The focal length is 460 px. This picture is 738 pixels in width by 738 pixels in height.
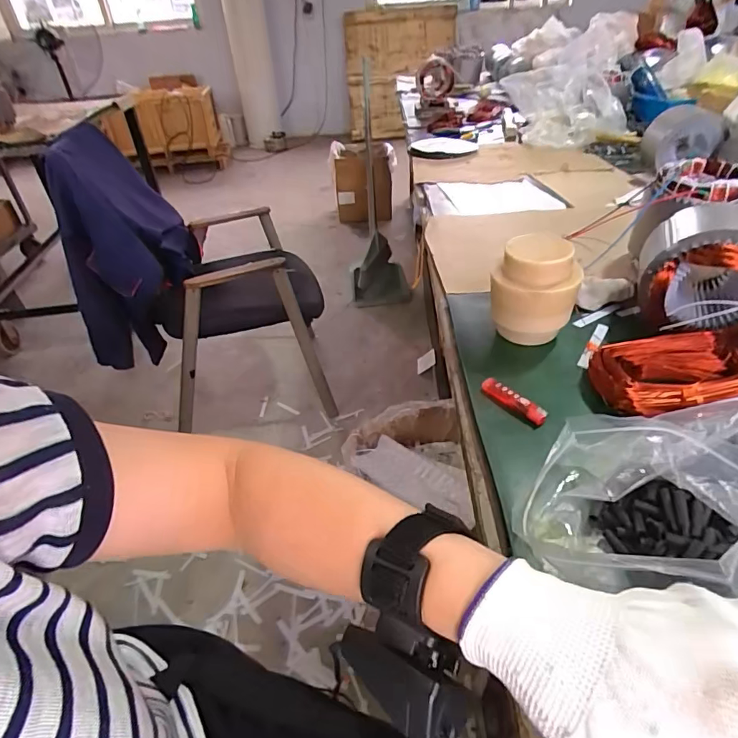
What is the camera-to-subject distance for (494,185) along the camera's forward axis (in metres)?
1.340

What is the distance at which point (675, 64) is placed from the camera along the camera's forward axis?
1759 mm

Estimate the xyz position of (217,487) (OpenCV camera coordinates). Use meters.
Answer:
(-0.093, 0.073, 0.285)

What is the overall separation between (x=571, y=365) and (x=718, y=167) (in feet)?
1.662

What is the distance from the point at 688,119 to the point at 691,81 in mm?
834

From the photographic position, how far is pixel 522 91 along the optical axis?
1922 millimetres

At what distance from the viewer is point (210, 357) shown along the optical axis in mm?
2235

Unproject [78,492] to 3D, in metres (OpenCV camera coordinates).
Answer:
(-0.140, 0.059, 0.222)

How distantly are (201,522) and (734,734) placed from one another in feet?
0.817

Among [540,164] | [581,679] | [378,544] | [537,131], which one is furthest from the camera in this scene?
[537,131]

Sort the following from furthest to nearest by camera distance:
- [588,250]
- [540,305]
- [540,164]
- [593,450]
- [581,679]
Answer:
[540,164] > [588,250] > [540,305] > [593,450] > [581,679]

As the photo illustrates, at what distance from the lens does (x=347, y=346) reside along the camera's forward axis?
6.773 feet

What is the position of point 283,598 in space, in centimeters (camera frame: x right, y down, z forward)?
(-22.0, 58.9, 119.0)

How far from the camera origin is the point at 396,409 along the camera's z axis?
4.481ft

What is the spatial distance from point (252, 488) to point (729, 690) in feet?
0.753

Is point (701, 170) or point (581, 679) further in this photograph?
point (701, 170)

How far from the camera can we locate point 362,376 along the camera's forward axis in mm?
1933

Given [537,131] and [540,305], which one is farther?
[537,131]

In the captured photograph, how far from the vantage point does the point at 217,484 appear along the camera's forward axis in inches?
11.24

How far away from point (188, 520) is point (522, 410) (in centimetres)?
39.2

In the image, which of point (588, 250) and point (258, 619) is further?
point (258, 619)

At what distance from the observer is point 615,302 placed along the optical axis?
0.737 metres

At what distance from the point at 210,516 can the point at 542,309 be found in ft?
1.603
